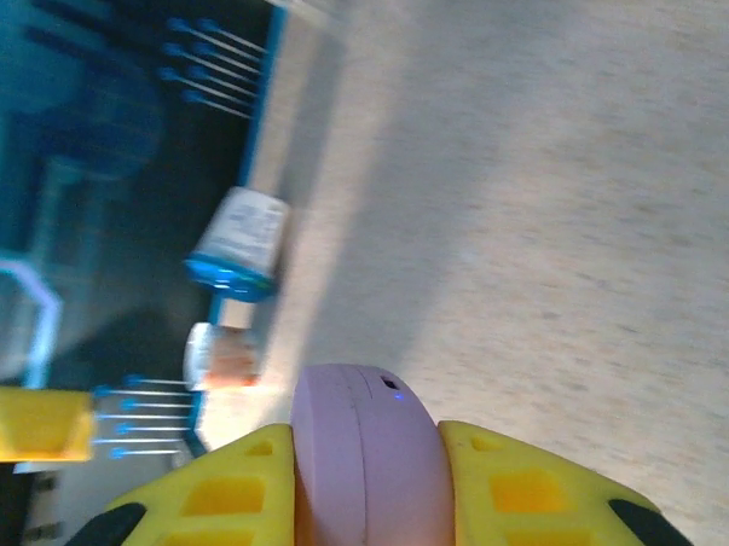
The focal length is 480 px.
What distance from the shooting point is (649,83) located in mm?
221

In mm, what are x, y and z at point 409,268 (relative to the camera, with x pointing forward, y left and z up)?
(345, -33, 3)

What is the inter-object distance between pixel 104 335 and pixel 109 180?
0.710 ft

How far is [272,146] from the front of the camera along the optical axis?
0.635 metres

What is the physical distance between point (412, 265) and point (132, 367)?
0.529 meters

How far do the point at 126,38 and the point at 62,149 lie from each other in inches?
6.95

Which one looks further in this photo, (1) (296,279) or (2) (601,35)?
(1) (296,279)

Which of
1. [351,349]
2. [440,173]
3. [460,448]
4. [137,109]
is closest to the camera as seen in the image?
[460,448]

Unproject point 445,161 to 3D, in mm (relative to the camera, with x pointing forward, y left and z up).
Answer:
(334, -57, 79)

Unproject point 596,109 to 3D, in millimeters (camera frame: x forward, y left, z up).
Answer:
(242, -120, 85)

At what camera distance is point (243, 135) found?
0.745 meters

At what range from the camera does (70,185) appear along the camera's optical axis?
0.626 meters

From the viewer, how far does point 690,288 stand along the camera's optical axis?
0.628ft

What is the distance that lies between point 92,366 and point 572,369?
2.144ft

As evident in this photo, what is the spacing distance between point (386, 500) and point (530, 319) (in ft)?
0.659

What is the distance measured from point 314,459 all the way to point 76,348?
2.293 feet

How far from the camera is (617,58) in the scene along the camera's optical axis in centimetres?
23.8

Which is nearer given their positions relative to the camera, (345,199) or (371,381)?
(371,381)

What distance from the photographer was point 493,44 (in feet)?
1.032

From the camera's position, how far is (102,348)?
2.180 feet

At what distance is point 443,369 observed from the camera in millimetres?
299

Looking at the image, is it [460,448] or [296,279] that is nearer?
[460,448]

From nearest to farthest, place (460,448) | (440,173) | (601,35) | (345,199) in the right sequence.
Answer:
(460,448) < (601,35) < (440,173) < (345,199)
